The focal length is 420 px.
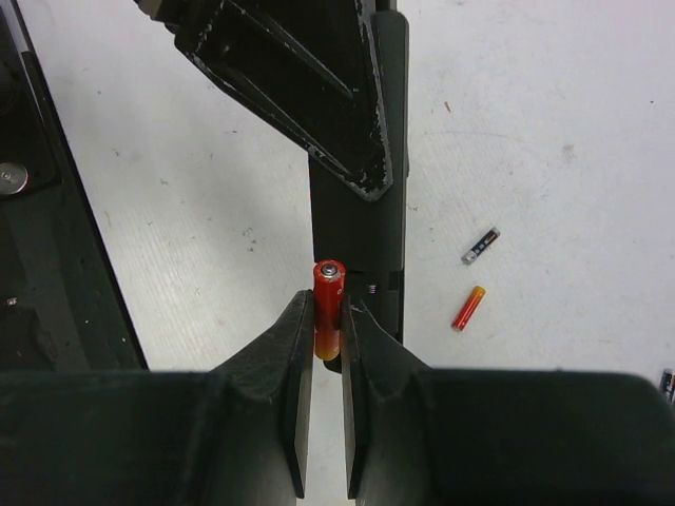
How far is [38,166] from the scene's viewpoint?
0.359 meters

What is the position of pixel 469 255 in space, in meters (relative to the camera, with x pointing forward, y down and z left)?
(0.373, 0.004, -0.121)

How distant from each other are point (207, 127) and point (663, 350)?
0.470 m

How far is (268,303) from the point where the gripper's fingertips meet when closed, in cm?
21.7

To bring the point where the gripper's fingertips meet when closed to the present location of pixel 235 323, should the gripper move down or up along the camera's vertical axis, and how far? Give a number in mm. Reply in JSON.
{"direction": "down", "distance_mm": 42}

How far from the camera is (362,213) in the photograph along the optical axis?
0.165 meters

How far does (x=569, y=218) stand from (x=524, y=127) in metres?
0.101

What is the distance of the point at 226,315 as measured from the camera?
1.158 ft

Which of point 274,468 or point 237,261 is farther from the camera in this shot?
point 237,261

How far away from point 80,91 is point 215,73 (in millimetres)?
328

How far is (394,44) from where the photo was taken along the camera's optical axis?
147mm

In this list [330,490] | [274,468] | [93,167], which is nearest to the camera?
[274,468]

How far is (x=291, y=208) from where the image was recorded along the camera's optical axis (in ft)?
1.235

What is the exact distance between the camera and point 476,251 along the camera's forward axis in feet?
1.225

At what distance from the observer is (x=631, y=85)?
432mm

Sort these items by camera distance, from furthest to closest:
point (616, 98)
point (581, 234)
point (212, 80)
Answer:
point (616, 98)
point (581, 234)
point (212, 80)

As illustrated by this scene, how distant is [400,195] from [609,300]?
0.327m

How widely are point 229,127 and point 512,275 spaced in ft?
0.971

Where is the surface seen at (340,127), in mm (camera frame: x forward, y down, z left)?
(145, -44, -2)

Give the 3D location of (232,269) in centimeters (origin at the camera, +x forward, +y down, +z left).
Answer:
(36.1, 1.5, 8.9)

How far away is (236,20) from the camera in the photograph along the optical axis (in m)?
0.133

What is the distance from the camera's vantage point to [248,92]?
5.60 inches

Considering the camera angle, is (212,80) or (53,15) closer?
(212,80)

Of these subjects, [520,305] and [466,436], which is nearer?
[466,436]

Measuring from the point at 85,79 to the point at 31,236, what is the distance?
15.5 centimetres

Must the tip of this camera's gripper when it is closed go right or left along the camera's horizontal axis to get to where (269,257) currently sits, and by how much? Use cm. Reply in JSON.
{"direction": "left", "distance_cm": 5.5}

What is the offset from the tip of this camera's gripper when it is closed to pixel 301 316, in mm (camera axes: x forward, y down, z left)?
(-33, -1, 7)
